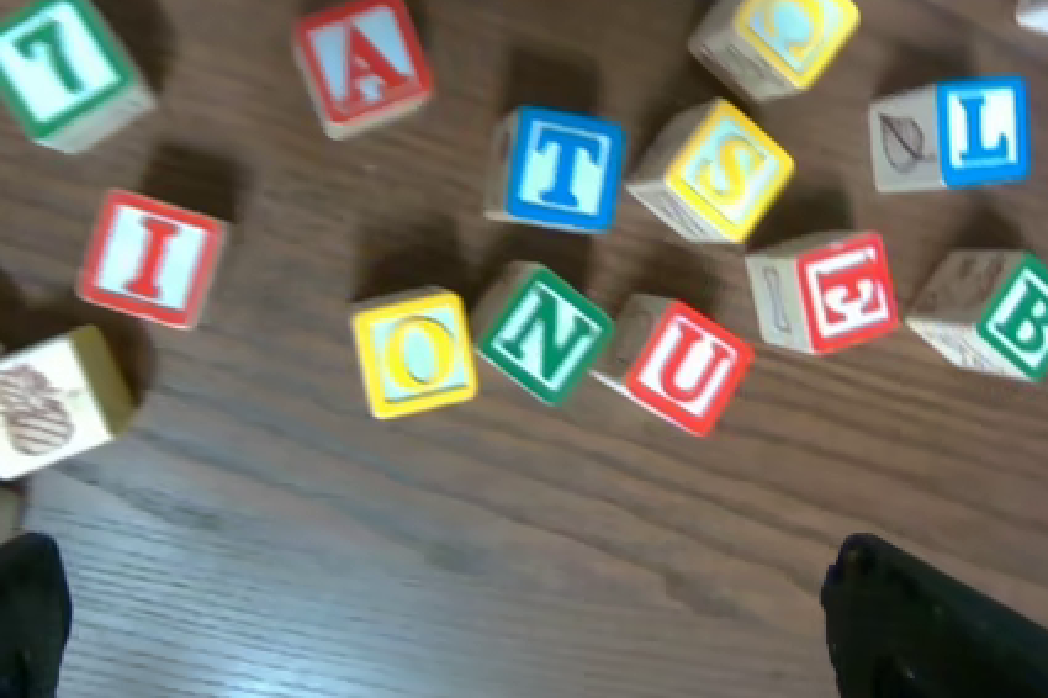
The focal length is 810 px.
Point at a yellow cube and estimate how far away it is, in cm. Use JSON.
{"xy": [716, 171], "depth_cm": 22.6}
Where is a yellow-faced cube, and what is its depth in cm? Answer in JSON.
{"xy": [775, 28], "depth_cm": 22.5}
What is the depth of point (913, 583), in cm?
8.0
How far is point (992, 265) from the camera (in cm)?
25.1
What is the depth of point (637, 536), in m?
0.263
